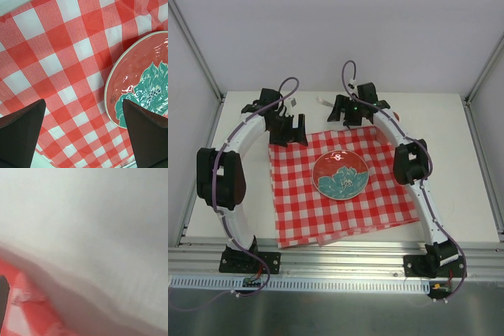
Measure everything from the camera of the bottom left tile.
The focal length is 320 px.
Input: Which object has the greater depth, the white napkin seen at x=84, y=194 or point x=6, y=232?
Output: point x=6, y=232
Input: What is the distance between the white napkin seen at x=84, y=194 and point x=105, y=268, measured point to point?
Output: 45 millimeters
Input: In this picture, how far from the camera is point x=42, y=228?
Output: 215 millimeters
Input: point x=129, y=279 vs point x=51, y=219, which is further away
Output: point x=51, y=219
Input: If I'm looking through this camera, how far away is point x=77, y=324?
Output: 203 millimeters
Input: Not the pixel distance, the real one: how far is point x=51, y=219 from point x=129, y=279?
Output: 67 millimeters
